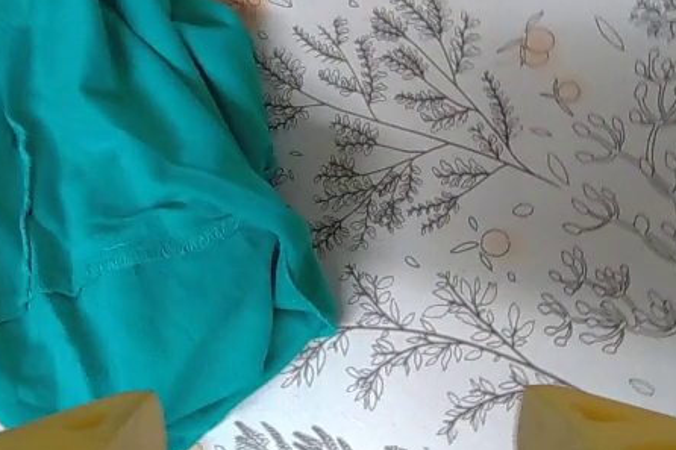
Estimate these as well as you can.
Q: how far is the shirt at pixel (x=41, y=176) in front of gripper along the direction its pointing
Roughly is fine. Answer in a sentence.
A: In the pointing direction, the distance still to close between the jaws and the shirt at pixel (x=41, y=176) is 11 centimetres.
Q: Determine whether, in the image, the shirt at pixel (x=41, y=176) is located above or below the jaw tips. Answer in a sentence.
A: The shirt at pixel (x=41, y=176) appears above the jaw tips in the image.
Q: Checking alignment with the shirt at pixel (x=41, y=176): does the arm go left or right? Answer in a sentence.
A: In this image, the shirt at pixel (x=41, y=176) sits on the gripper's left.
